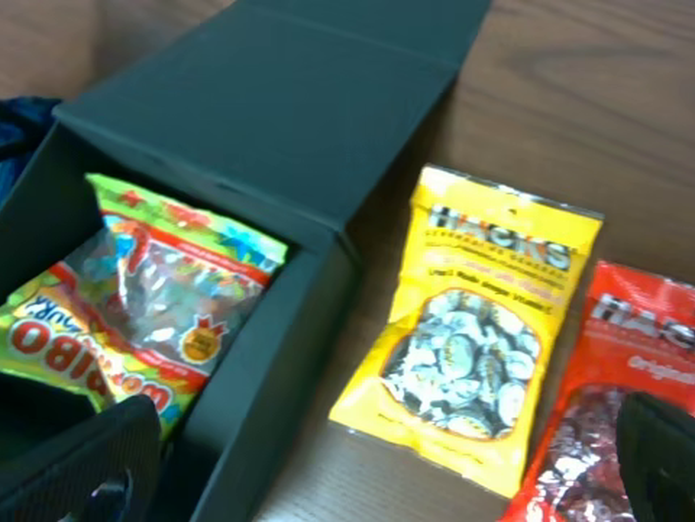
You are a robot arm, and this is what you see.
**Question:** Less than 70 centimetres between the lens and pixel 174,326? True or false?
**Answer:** true

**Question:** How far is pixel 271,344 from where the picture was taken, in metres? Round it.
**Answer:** Looks like 0.31 metres.

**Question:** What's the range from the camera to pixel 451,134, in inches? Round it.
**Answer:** It's about 13 inches away.

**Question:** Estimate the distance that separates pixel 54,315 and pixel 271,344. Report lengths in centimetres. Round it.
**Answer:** Around 13 centimetres.

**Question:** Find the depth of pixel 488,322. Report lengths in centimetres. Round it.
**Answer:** 26 centimetres, roughly.

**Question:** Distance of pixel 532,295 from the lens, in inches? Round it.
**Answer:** I'd estimate 10 inches.

